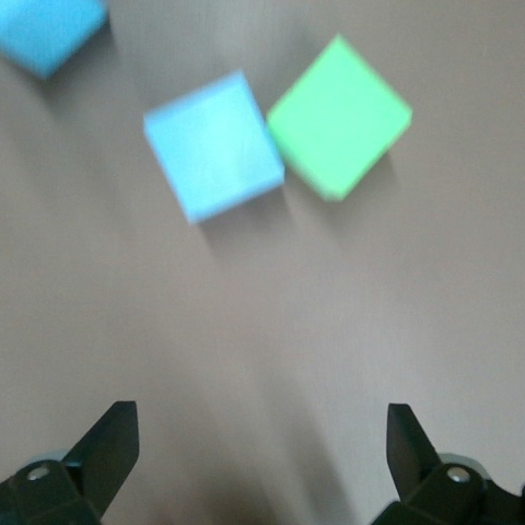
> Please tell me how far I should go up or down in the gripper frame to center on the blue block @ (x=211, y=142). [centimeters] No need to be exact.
up by 12 cm
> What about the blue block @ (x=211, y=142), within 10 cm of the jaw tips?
nope
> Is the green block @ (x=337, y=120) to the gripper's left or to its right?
right
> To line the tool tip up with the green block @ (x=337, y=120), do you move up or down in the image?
up
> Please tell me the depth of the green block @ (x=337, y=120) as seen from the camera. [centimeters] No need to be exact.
~24 cm
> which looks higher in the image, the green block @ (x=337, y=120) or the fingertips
the green block @ (x=337, y=120)
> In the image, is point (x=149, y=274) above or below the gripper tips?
above
